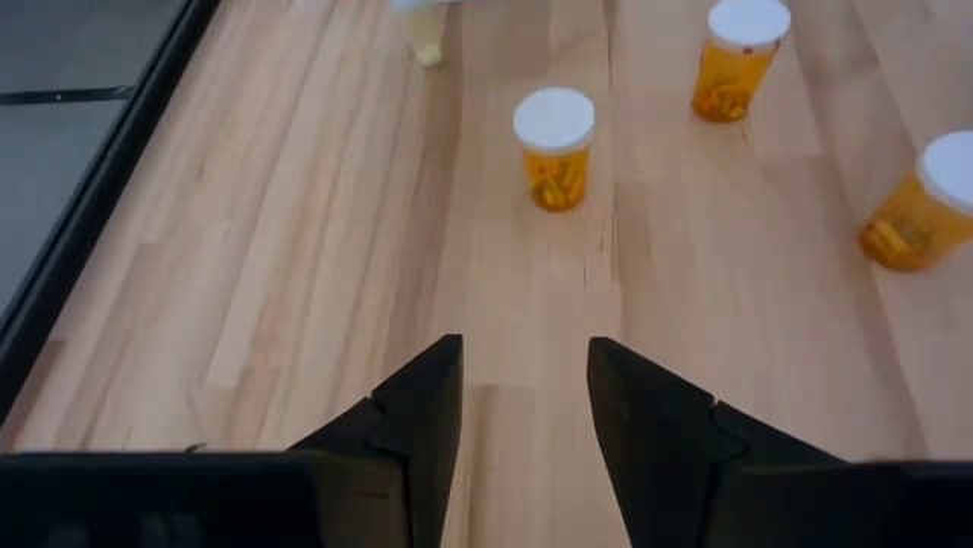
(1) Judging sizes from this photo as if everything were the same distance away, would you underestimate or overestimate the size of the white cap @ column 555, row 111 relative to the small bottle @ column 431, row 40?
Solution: overestimate
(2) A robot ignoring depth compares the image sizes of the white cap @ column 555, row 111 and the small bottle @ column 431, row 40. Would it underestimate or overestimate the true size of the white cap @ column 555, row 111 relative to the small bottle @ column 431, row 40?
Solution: overestimate
